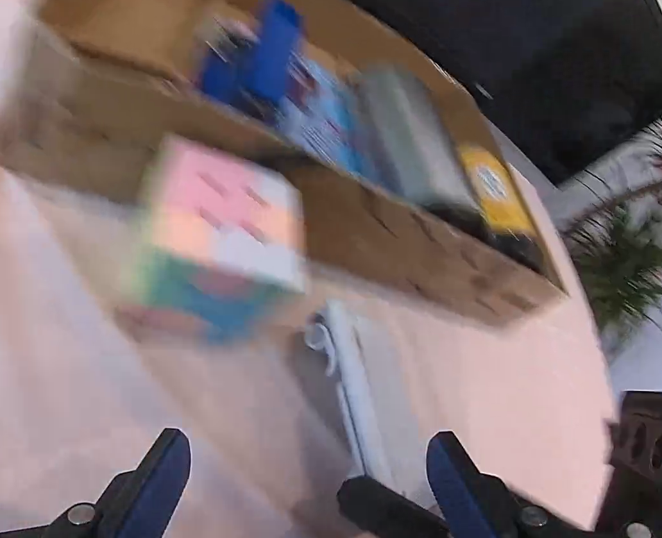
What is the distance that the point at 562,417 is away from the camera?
426 mm

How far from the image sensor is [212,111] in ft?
0.531

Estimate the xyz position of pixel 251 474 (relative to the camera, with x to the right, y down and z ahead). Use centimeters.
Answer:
(-3.9, 10.0, 17.3)

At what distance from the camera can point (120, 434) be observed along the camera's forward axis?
0.145 metres

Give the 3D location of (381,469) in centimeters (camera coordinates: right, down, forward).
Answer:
(2.4, 8.8, 15.9)

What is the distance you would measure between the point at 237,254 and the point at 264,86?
0.383 feet

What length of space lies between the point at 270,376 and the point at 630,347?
5.299ft

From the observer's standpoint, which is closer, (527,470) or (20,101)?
(20,101)

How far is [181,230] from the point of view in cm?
13.9

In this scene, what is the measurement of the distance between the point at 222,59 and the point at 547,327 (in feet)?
1.714

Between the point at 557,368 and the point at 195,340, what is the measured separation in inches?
19.28

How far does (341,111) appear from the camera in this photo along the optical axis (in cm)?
29.6

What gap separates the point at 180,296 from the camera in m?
0.157

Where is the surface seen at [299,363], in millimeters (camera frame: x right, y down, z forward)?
(-18, 55, 223)

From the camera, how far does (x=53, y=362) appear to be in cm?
14.0

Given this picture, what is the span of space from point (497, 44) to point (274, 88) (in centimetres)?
87.8

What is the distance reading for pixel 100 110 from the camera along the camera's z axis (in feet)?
0.485

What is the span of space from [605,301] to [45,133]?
4.676 ft

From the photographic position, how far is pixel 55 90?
135 millimetres

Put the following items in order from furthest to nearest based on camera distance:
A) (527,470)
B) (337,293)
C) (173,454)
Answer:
(527,470) > (337,293) > (173,454)

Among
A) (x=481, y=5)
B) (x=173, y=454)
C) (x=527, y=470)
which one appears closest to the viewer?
(x=173, y=454)

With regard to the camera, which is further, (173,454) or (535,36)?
(535,36)
